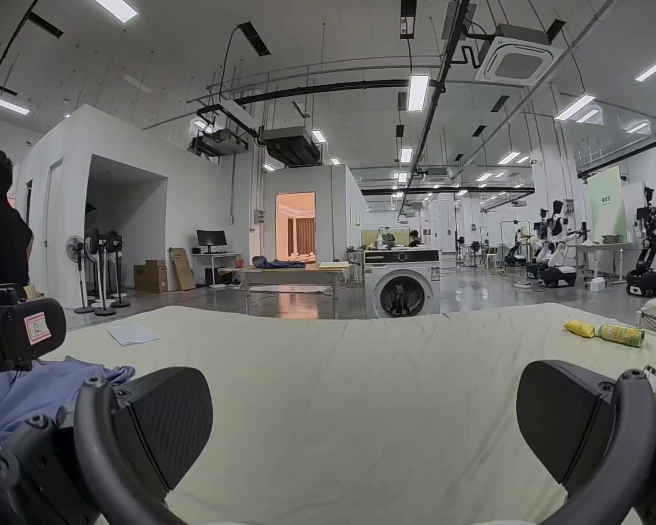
Input: From the camera, how far is pixel <328, 259>? In m, please. Reply in plain English.
Output: Measured from the camera, pixel <328, 259> is 7.13 metres away.
Input: Checking: how far is pixel <404, 293> from my camera right now? In m, please. Reply in plain English.
Output: In this image, the depth of pixel <404, 293> is roughly 2.23 metres.
Input: Is pixel <144, 209> in front of pixel <351, 187>, as seen from the camera? Write 1 for yes and 0 for no.
Output: 1
Input: What depth does the camera see pixel <183, 211> at? In m, please. Reply in plain English.
Output: The scene depth at pixel <183, 211> is 5.52 metres.
Input: Quick one: pixel <221, 204> or pixel <580, 288>, which is farther out from the camera? Reply in plain English.
Output: Between pixel <580, 288> and pixel <221, 204>, the one lying at greater depth is pixel <221, 204>.
